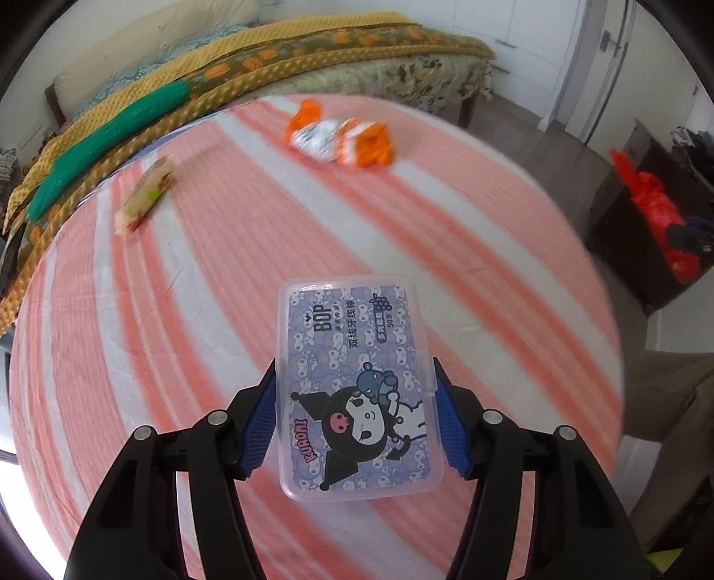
Query: I need to know: is the orange-and-white wrapper seen at (342, 138) nearer the camera than point (222, 290) is? Format: JSON
Result: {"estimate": false}
Query: I need to know: is the pink-and-white striped cloth seen at (223, 290) nearer the camera than the yellow snack packet seen at (145, 196) is? Format: JSON
Result: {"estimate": true}
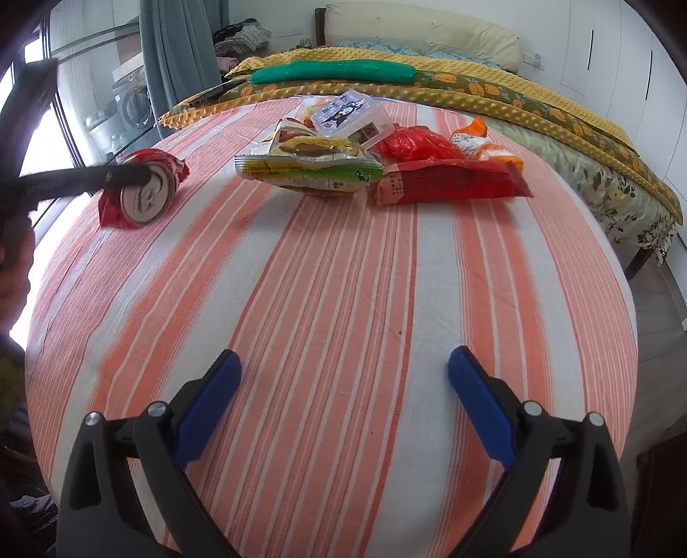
Query: I need to know: is the orange wrapper seen at (481, 137) nearer the camera than the green snack bag seen at (307, 170) is? Format: JSON
Result: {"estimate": false}
Query: I need to know: is the red wrapper seen at (451, 183) nearer the camera than the round table seen at (335, 301) is? Format: JSON
Result: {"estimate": false}
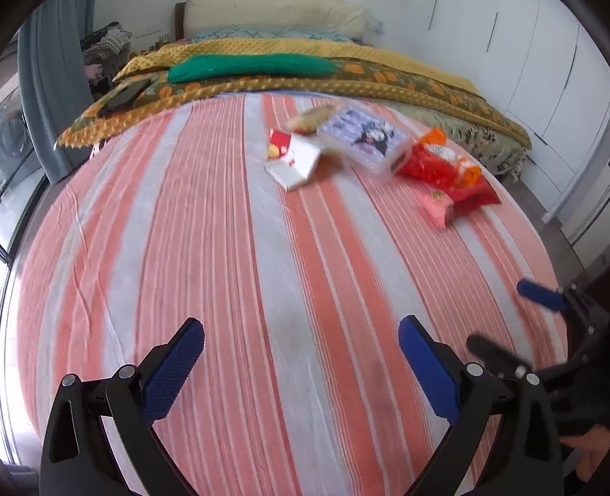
Query: I need to know: is the yellow patterned quilt seen at (302, 81) nearer the camera than the green cloth seen at (251, 67) is? Format: JSON
Result: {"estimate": false}
Query: I need to know: is the crumpled red bag seen at (428, 168) nearer the camera than the striped bed sheet seen at (262, 266) is? Format: JSON
Result: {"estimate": false}
